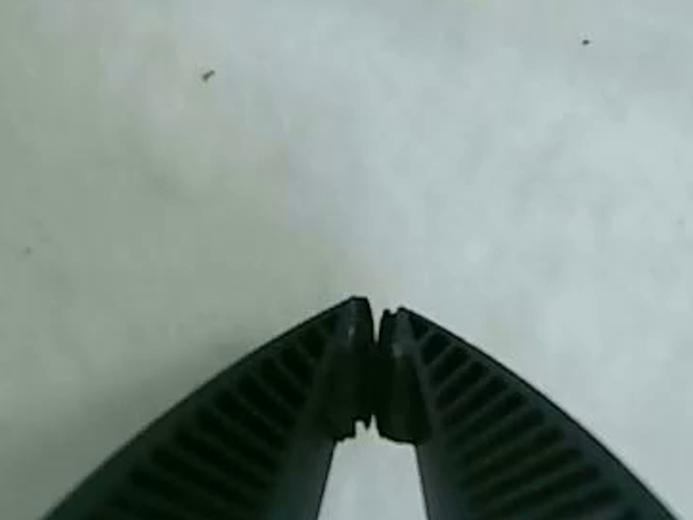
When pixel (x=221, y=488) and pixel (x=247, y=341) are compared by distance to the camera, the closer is pixel (x=221, y=488).
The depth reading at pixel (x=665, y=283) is 0.167 metres.
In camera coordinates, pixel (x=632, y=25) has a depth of 0.166 metres.
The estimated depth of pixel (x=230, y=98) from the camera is 0.158 metres.
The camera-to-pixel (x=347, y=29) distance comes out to 0.160 metres.
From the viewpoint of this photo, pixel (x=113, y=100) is 0.156 metres away.
